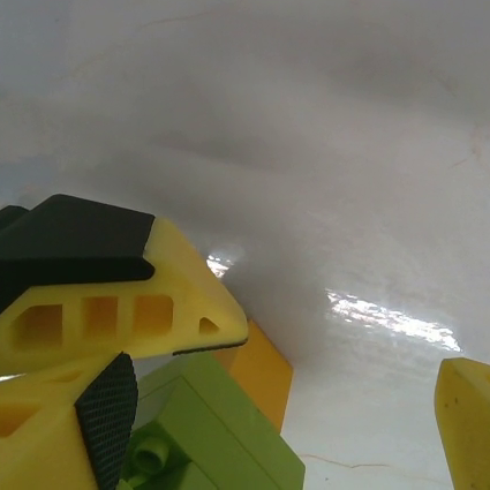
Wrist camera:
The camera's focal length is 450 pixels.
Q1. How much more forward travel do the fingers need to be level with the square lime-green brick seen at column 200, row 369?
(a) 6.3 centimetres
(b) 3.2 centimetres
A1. (b)

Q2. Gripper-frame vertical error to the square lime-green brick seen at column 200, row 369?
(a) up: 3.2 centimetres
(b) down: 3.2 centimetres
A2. (b)

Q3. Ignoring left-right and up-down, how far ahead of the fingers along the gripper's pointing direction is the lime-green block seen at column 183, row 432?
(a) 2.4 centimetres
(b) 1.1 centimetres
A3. (b)

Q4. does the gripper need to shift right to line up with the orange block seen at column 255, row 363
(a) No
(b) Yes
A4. (a)

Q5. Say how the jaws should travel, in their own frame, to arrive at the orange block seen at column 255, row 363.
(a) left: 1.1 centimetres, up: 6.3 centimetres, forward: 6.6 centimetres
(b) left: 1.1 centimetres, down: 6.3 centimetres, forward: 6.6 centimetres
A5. (b)

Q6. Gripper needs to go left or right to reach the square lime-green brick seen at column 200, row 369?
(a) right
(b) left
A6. (b)

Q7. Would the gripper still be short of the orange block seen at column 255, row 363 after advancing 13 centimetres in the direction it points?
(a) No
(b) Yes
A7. (a)

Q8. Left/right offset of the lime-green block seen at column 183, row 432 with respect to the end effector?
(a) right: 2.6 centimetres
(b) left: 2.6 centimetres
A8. (b)

